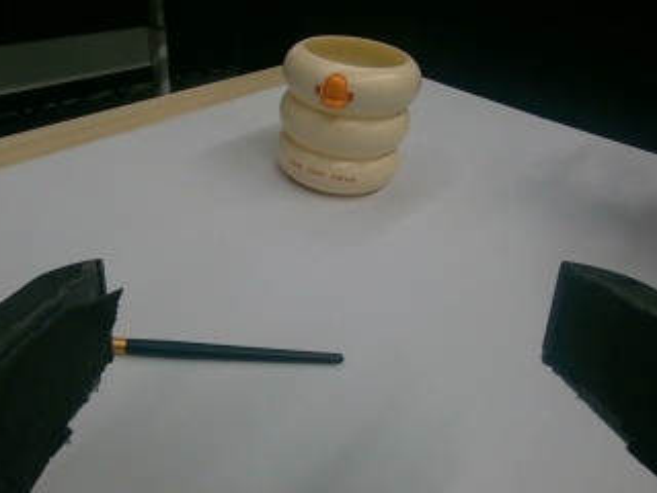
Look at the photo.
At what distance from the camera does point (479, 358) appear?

about 0.255m

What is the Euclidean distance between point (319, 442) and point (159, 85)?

about 1.870m

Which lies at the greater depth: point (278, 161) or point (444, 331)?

point (278, 161)

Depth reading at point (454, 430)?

about 0.218m

